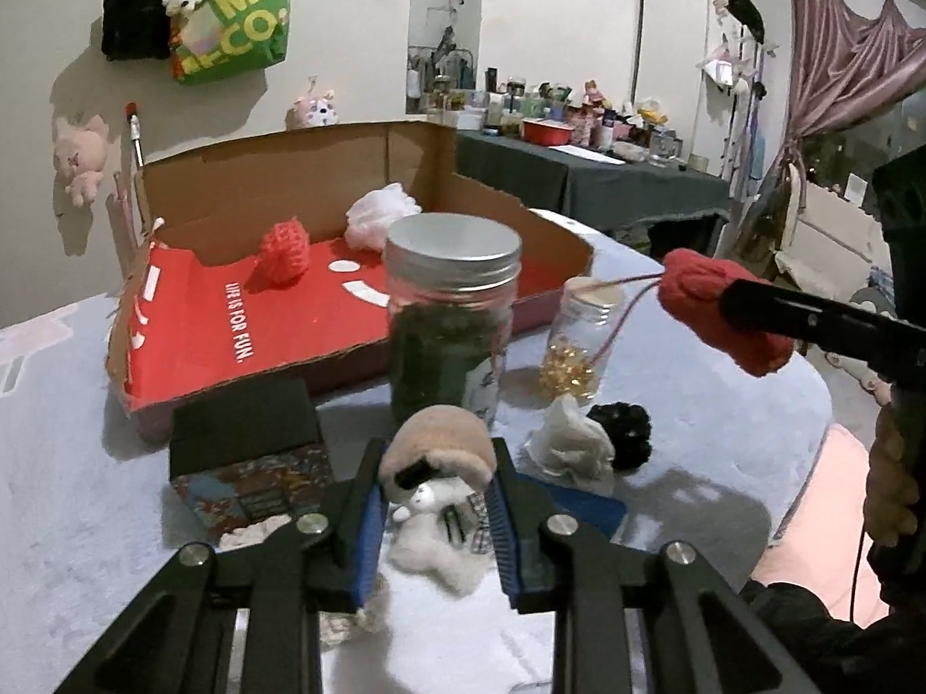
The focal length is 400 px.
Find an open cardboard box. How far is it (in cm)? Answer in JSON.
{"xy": [278, 319], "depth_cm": 31.9}
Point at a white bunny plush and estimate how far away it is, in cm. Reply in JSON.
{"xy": [432, 523], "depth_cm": 17.8}
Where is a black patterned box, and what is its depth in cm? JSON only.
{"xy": [249, 456], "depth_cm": 13.9}
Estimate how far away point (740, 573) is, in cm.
14.9
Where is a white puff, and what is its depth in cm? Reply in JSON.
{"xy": [378, 214], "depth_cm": 39.6}
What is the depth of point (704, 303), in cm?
13.3
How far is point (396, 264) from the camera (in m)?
0.15
